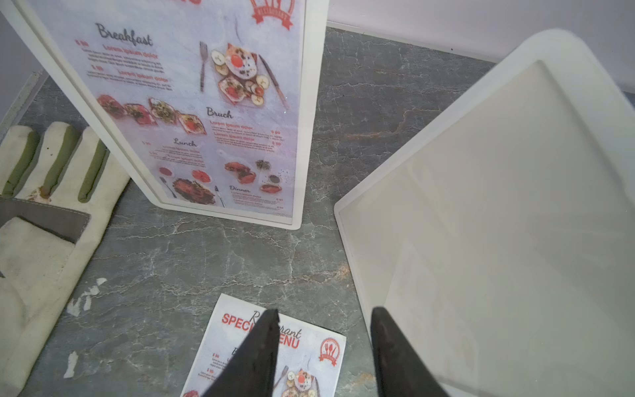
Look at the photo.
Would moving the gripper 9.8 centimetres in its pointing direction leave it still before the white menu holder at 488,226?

No

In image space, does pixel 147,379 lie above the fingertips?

No

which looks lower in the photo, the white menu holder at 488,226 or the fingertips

The fingertips

